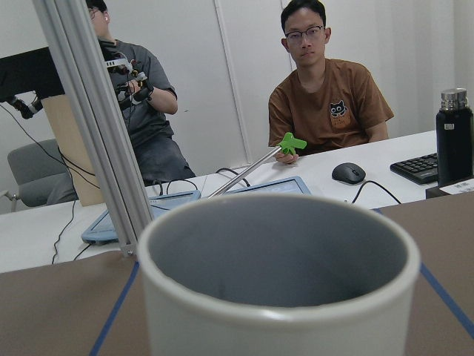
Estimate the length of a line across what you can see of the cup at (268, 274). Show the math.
True span: about 8.0 cm
Edges: (142, 274), (418, 274)
Span in pixels = 418 - 142 = 276 px
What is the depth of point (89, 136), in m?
0.520
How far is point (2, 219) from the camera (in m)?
1.306
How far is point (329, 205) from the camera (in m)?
0.137
